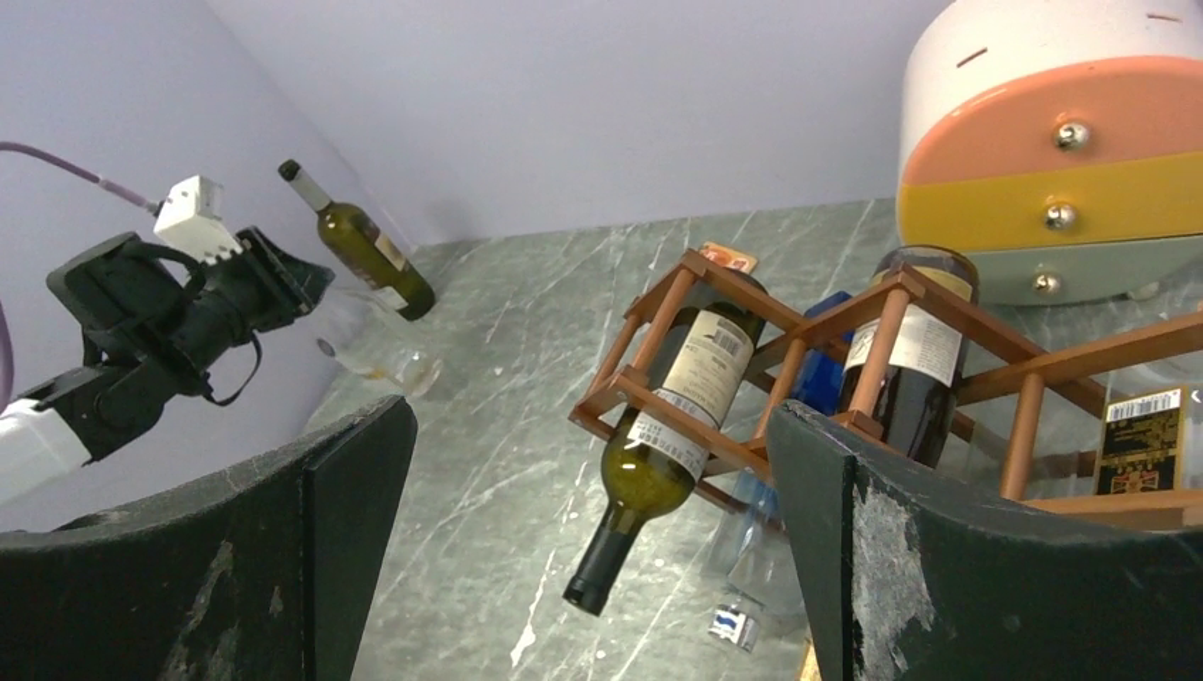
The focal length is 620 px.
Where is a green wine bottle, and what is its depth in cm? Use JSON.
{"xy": [352, 237], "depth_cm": 86.4}
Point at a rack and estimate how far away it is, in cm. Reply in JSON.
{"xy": [1037, 369], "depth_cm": 38.4}
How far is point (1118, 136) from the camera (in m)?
0.424
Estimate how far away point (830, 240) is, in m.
0.739
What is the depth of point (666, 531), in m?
0.593
